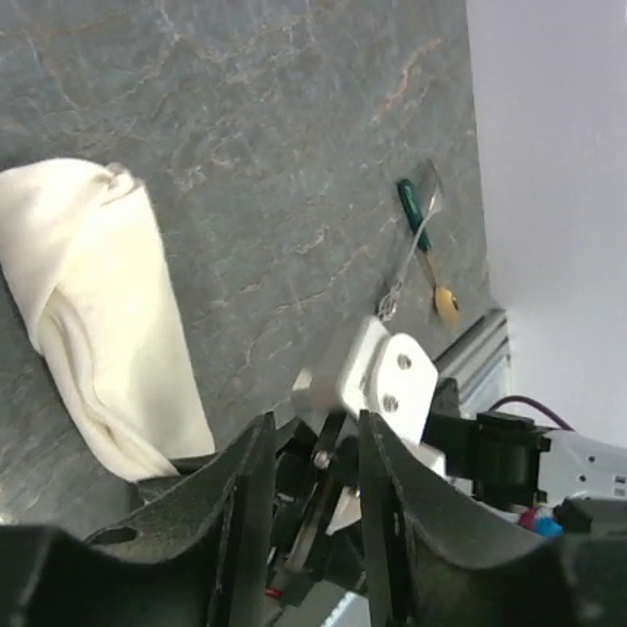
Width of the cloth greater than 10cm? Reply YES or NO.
NO
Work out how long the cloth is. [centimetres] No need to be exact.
around 17cm
